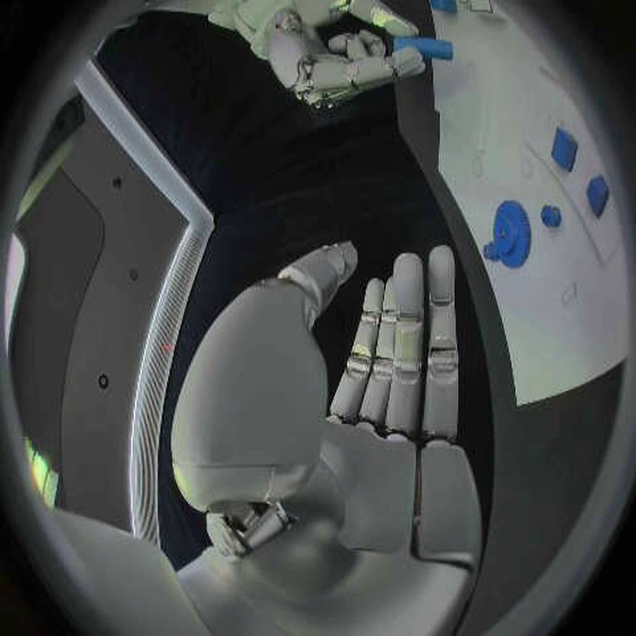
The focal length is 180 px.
Would you say point 194,249 lies more than 3 metres from where the camera is? Answer: No.
Identify whichever of point 192,235 and point 472,212 lies farther from the camera. Answer: Point 192,235.
does point 178,335 sit further than 0.7 metres away from the lens Answer: Yes.
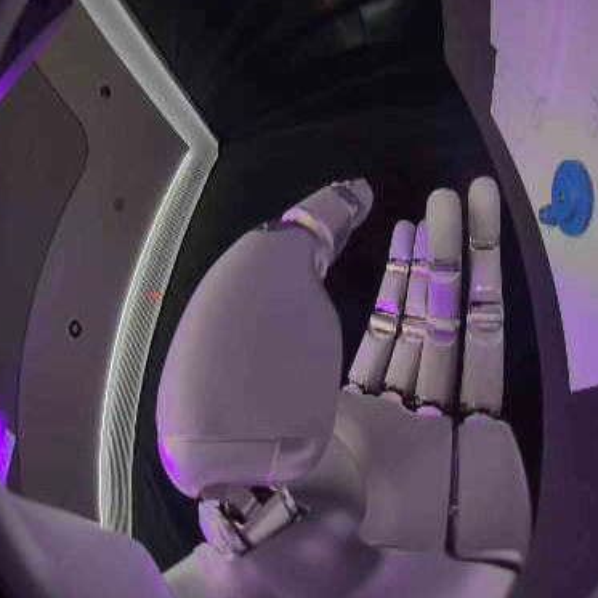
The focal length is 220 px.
Would you say point 201,222 lies more than 2 metres from where the camera is? Answer: No.
does point 209,153 sit further than 0.7 metres away from the lens Answer: Yes.
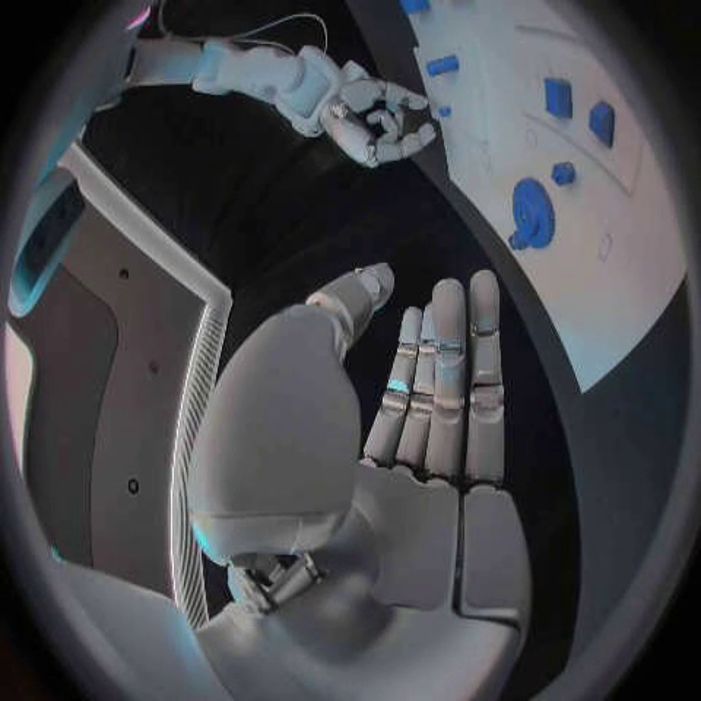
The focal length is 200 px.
Would you say point 205,392 lies more than 3 metres from where the camera is? Answer: No.
does point 224,338 sit further than 1.1 metres away from the lens Answer: Yes.
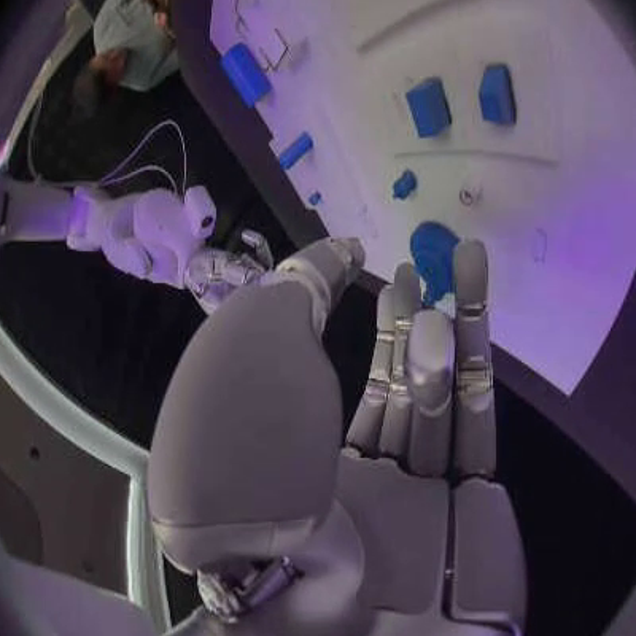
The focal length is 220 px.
Would you say point 441,226 lies more than 0.3 metres from where the camera is? Answer: No.
does point 371,182 sit further than 0.33 metres away from the lens Answer: No.
